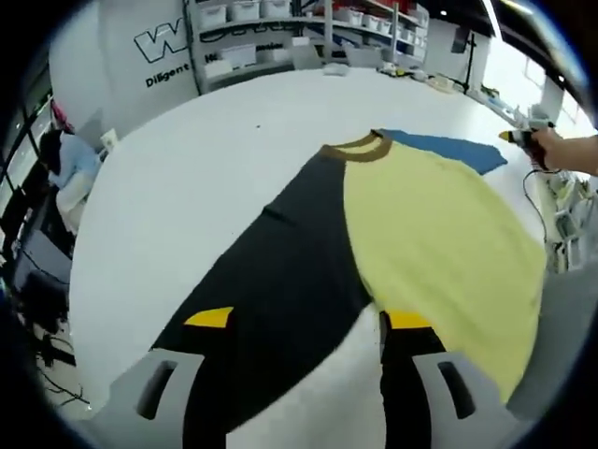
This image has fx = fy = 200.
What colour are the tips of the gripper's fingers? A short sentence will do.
The tips of the gripper's fingers are yellow.
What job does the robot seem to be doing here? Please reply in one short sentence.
It seems to be handling or folding a shirt laid out on a table.
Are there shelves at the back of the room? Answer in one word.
Yes
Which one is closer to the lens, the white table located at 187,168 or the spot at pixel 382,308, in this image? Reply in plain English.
The spot at pixel 382,308.
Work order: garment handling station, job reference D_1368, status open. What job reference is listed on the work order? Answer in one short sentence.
The job reference is D_1368.
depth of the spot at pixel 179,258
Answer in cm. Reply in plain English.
That's 18.7 centimeters.
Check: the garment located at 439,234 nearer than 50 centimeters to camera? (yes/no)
Yes
